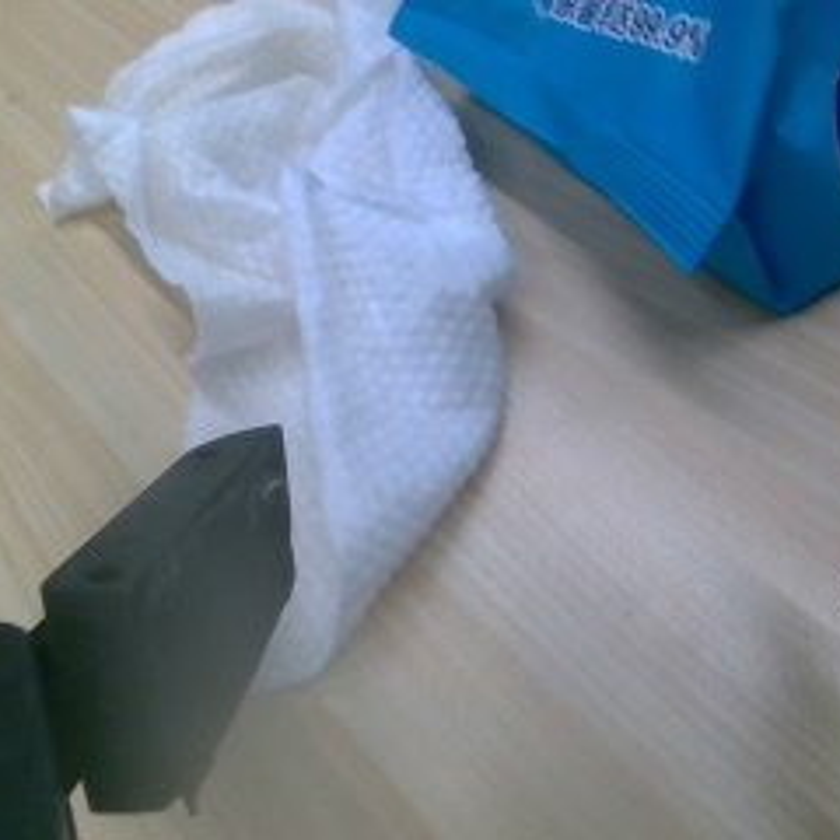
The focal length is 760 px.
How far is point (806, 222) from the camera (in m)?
0.14
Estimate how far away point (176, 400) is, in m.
0.17
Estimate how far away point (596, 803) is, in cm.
11.6
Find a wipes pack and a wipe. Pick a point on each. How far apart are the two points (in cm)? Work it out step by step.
Wipes pack: at (792, 131), depth ≈ 12.8 cm
Wipe: at (271, 145), depth ≈ 19.0 cm
Difference across the image ≈ 11.0 cm
Depth difference = 19.0 - 12.8 = 6.2 cm
Distance = √(difference across the image² + depth difference²) = √(11.0² + 6.2²) = 12.6 cm
